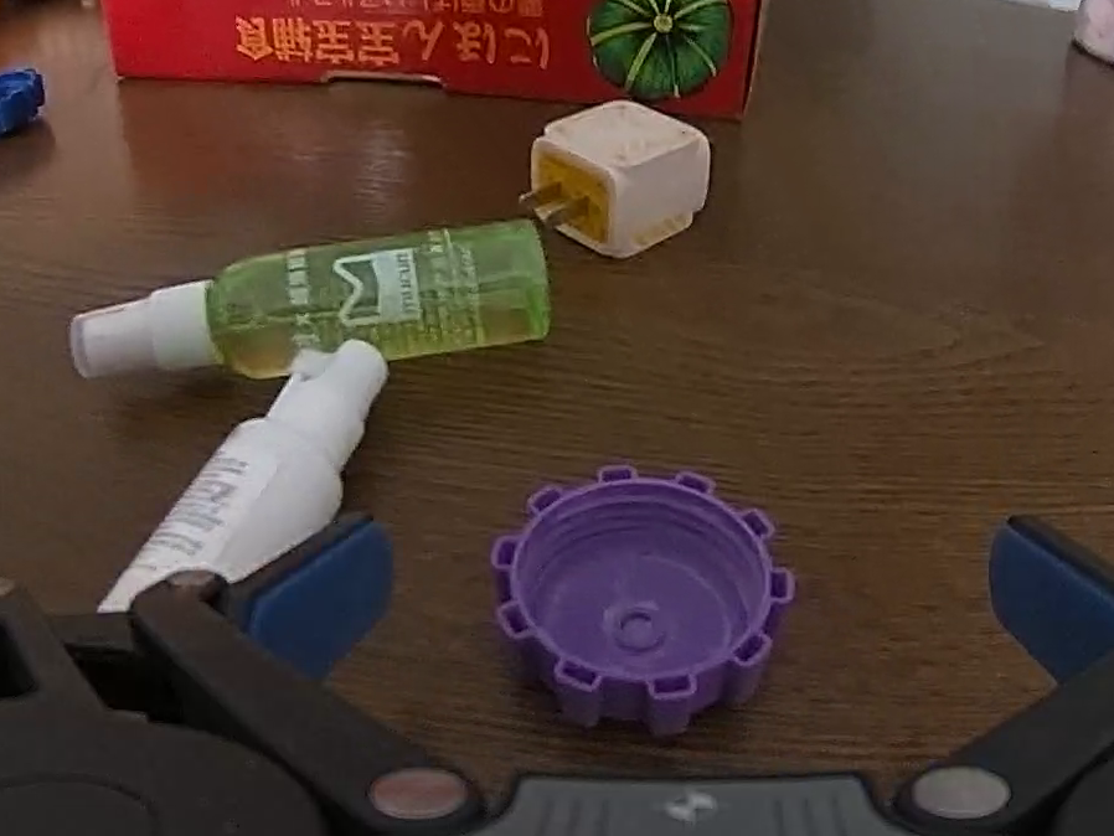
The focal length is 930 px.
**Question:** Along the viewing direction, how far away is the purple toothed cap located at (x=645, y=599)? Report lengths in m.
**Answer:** ~0.157 m

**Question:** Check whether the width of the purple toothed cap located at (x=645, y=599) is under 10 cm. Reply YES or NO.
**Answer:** YES

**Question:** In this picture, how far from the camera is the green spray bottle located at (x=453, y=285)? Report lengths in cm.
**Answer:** ~22.0 cm

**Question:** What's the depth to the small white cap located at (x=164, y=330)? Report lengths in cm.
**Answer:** ~20.2 cm

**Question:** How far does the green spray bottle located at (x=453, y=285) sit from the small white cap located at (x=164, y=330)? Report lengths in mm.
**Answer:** ~75 mm

